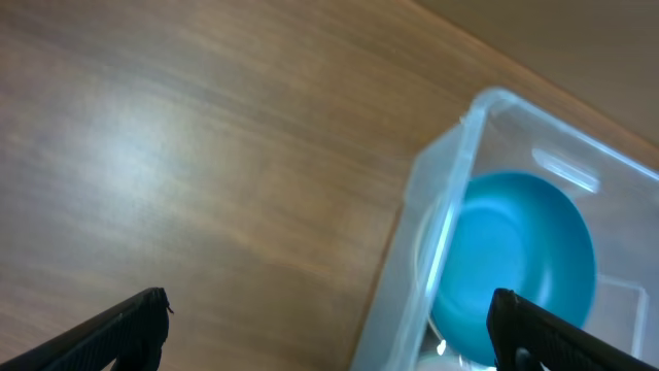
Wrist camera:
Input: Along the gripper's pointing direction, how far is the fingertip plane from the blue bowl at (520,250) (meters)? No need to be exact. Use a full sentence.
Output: Along where the gripper points, the separation between its tips and the blue bowl is 0.24 m.
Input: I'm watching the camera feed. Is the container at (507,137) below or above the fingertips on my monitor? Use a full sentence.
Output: In the photo, the container at (507,137) is above the fingertips.
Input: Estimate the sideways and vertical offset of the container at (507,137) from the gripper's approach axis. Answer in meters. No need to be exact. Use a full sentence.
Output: The sideways and vertical offset from the gripper's axis to the container at (507,137) is 0.17 m to the right and 0.03 m down.
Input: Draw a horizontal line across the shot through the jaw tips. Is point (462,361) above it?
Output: No.
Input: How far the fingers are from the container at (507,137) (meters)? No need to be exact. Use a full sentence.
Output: The gap from the gripper tips to the container is around 0.30 m.
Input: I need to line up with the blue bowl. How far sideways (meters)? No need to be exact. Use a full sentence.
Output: Seen from the wrist camera, the blue bowl is offset from the fingertips by 0.22 m to the right.
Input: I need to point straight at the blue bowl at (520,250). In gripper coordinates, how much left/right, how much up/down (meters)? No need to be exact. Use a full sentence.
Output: Aligning the claw with the blue bowl at (520,250) in the gripper frame takes 0.22 m to the right and 0.16 m down.
